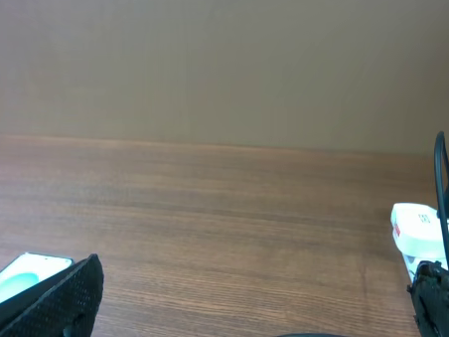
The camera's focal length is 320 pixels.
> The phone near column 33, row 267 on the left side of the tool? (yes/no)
Yes
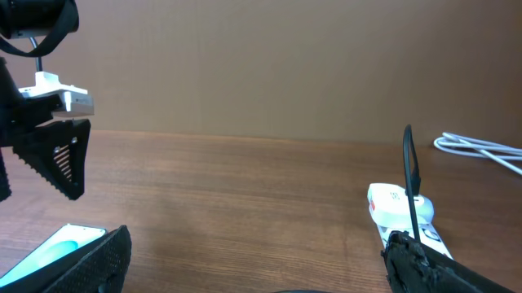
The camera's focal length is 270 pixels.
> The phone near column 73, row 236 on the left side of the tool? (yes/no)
Yes
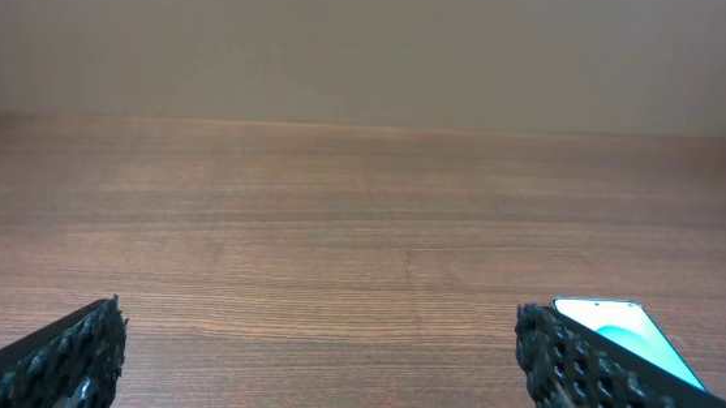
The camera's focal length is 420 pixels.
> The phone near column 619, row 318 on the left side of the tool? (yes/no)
No
